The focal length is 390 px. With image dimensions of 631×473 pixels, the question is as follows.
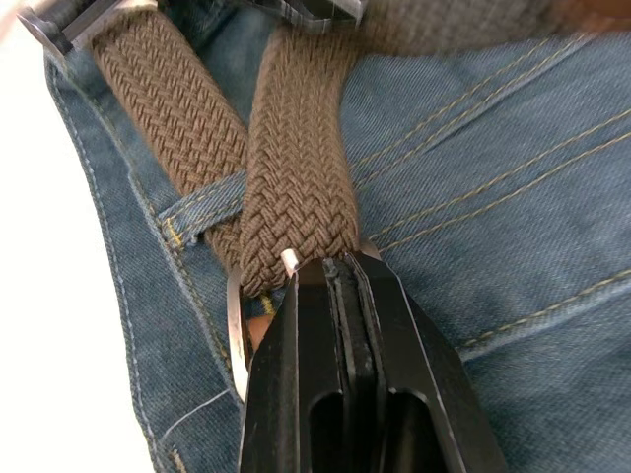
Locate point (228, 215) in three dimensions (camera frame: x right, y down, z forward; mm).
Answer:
(-25, -5, 111)

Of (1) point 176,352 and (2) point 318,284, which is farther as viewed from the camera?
(1) point 176,352

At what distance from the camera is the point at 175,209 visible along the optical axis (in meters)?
0.119

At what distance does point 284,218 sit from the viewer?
0.096 m

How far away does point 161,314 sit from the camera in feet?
0.380

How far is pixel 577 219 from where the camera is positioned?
3.57 inches

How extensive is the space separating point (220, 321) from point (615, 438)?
0.295 feet

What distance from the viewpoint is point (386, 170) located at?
0.116 m

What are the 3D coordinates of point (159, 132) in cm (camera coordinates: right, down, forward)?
(-5.1, -3.2, 12.5)

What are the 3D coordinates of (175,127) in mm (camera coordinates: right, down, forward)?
(-45, -34, 124)

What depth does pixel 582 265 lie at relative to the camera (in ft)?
0.280

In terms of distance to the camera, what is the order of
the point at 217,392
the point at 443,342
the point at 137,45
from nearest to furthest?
the point at 443,342 < the point at 217,392 < the point at 137,45

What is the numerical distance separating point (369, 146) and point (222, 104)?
5.1 centimetres

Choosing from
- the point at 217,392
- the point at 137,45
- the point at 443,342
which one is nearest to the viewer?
the point at 443,342

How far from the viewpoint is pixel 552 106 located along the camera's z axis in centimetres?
10.6

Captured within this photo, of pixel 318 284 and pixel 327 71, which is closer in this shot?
pixel 318 284

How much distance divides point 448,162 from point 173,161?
0.084 metres

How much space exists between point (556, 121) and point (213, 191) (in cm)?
9.8

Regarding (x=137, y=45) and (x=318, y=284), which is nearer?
(x=318, y=284)

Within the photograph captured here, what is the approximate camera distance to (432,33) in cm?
12.1

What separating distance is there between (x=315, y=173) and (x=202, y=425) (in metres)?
0.070

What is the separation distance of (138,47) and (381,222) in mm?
111

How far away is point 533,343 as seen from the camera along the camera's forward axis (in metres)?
0.084
